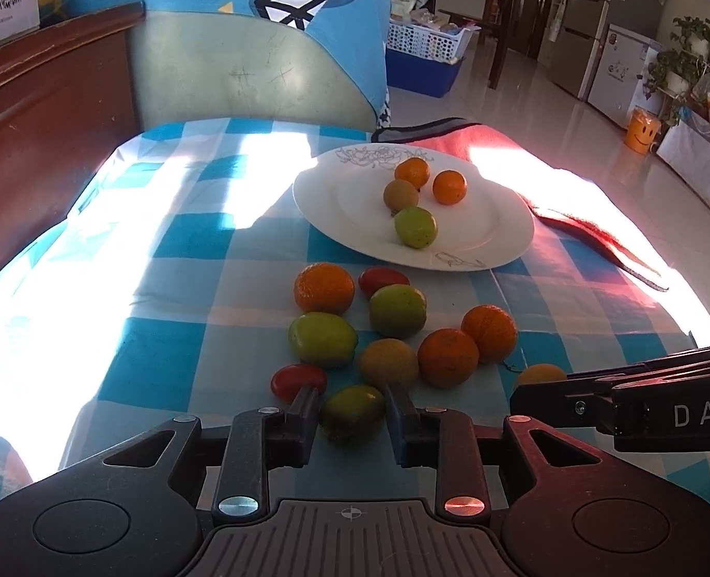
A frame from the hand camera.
* **pixel (315, 464) camera distance (cm):** 16.3
* **pixel (582, 43) camera distance (cm):** 224.1
* **pixel (348, 117) camera distance (cm):** 44.1
* **pixel (342, 370) camera distance (cm):** 19.8
